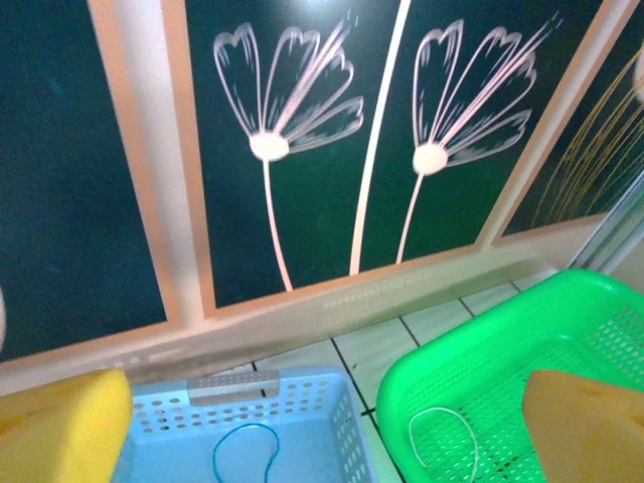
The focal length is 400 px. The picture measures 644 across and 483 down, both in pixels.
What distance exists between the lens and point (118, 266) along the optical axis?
0.29 metres

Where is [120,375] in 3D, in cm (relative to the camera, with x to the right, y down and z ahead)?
(-4.6, 3.0, 9.0)

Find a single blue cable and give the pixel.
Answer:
(277, 439)

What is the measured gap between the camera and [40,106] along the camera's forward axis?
0.659 ft

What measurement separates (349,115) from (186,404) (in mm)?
281

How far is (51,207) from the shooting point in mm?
239

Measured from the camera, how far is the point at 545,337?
0.51 metres

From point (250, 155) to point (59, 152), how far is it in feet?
0.36

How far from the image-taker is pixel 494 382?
1.521ft

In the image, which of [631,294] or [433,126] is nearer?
[433,126]

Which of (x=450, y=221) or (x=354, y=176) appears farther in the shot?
(x=450, y=221)

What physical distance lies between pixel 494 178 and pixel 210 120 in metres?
0.29

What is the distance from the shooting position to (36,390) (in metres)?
0.08

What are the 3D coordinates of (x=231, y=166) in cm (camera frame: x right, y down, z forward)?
(-6.0, -5.2, 27.0)

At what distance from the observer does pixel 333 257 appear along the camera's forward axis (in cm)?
38.4

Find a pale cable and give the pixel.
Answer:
(465, 423)

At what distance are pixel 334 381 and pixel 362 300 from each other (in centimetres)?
11.5

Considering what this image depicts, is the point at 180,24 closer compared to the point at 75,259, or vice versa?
the point at 180,24

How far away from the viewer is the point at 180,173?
0.848ft
